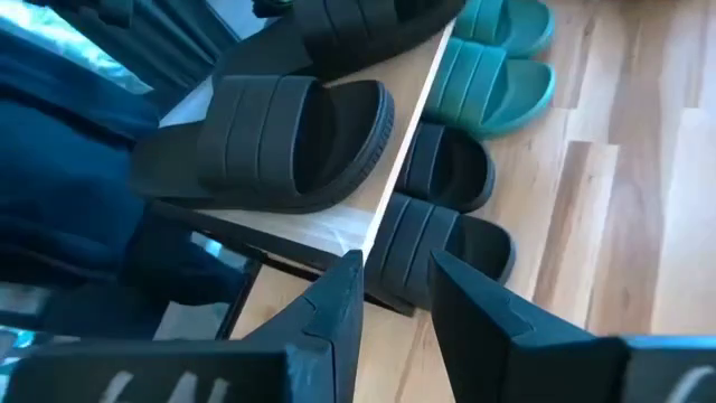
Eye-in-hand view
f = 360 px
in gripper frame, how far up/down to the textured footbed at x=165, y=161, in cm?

Down by 2.4 centimetres

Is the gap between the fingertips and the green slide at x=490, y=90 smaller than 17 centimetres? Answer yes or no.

No

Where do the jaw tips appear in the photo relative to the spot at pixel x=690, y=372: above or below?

Above

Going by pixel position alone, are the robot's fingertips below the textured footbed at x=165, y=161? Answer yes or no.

Yes

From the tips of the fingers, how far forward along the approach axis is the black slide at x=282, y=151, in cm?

15.1 centimetres

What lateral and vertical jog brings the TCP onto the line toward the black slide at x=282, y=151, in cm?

Left by 6.7 centimetres, up by 0.0 centimetres

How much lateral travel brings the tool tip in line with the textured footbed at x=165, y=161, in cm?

Left by 19.2 centimetres

